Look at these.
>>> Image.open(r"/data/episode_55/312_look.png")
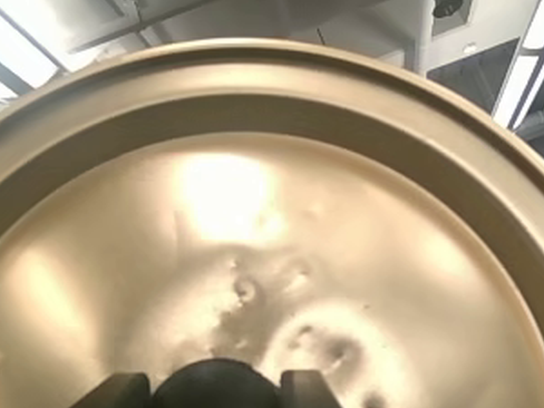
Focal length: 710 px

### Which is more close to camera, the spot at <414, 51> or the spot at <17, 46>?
the spot at <17, 46>

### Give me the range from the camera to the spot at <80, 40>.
2.71 m

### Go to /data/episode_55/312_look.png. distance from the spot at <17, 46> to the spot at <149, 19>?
0.58 m

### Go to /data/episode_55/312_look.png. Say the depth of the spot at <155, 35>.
2.80 m

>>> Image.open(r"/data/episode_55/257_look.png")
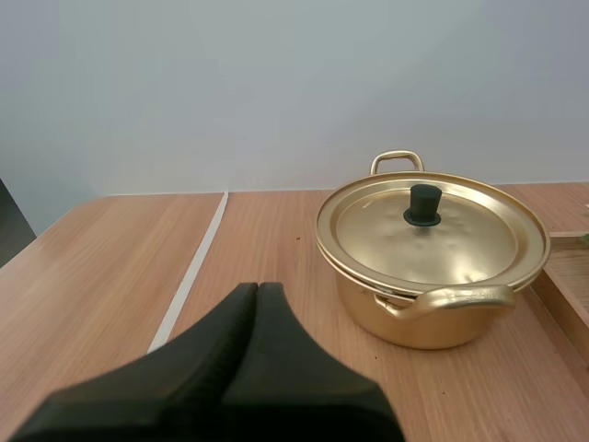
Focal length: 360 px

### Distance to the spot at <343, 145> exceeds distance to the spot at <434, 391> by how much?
0.23 m

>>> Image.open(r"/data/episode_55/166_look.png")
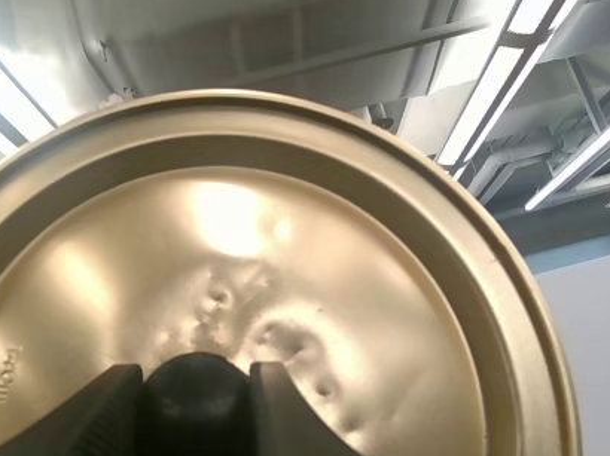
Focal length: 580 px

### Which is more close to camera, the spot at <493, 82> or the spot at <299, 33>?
the spot at <299, 33>

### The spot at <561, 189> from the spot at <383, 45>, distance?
2.96 m

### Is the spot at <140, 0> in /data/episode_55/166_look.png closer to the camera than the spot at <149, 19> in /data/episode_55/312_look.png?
yes

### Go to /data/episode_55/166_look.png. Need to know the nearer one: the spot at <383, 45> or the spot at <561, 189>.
the spot at <383, 45>

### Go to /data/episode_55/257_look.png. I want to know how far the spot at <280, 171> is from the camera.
0.49 m

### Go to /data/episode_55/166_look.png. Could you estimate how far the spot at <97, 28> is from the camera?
2.21 m

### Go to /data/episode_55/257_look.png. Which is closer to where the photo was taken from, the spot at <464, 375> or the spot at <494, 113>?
the spot at <464, 375>

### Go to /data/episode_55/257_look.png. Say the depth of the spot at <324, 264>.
0.36 m

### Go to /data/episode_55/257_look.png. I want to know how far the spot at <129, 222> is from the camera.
0.46 m

